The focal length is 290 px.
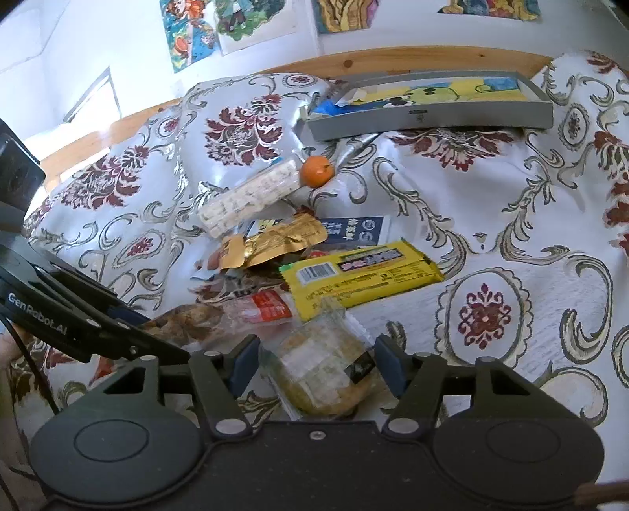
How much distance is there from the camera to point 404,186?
0.28 meters

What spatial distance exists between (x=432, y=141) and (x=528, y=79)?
0.28 m

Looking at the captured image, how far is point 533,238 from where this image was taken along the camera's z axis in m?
0.20

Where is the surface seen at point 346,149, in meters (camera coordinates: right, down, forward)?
(0.036, -0.154, 0.351)

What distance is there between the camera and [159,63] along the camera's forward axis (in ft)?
2.50

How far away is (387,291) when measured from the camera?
0.633 ft

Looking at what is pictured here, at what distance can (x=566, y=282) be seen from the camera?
13.9 centimetres

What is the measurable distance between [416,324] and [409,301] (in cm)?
1.7

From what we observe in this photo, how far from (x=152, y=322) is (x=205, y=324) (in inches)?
1.47

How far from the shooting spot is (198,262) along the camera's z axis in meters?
0.30

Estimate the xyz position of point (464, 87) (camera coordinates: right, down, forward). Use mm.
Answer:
(276, -347, 427)

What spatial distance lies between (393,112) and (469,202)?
167 mm

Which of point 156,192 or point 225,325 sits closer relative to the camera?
point 225,325

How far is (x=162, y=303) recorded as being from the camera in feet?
0.81

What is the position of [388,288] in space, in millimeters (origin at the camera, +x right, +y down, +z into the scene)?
(47, 12, 193)

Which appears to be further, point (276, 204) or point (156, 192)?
point (156, 192)

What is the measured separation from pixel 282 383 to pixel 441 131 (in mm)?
346

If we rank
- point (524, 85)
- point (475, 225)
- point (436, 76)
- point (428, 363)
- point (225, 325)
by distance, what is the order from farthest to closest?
1. point (436, 76)
2. point (524, 85)
3. point (475, 225)
4. point (225, 325)
5. point (428, 363)

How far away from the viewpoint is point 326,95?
52.4cm

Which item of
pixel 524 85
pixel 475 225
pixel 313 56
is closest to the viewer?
pixel 475 225

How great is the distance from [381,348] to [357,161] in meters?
0.24

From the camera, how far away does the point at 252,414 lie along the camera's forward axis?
0.509 feet

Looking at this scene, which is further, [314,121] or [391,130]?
[314,121]
